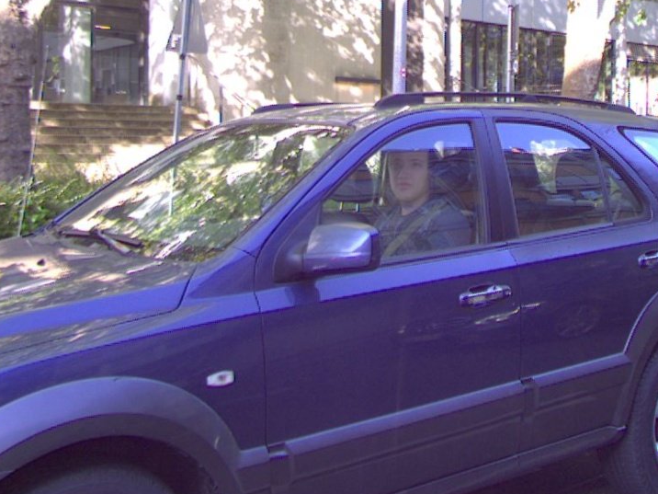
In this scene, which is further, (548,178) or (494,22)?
(494,22)

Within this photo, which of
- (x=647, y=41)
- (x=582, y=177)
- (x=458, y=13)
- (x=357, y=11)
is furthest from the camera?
(x=647, y=41)

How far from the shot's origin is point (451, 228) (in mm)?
3448

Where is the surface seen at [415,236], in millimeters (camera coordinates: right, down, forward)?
(340, -39, 3552)

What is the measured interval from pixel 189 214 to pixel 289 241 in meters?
1.48

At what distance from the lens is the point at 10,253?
9.99ft

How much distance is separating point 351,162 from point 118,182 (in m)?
1.25

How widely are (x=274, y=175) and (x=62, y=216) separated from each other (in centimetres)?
128

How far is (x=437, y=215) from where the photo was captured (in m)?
3.52

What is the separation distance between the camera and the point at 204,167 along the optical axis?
3.28 meters

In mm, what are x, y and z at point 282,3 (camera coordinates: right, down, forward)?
(-988, -4963, 19003)

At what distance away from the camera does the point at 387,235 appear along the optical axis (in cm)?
368

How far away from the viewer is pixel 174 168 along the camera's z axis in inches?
143

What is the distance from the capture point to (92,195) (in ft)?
13.0

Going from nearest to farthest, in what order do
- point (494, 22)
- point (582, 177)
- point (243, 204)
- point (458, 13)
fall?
point (243, 204) → point (582, 177) → point (458, 13) → point (494, 22)

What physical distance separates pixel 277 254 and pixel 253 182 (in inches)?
62.1

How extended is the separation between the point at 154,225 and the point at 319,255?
1421 mm

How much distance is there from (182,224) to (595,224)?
1.70 meters

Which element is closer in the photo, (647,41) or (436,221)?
(436,221)

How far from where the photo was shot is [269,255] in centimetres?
461

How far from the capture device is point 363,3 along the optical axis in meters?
20.3

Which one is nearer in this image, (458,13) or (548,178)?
(548,178)

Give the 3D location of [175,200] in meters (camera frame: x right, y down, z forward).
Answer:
(-0.54, -0.16, 3.28)
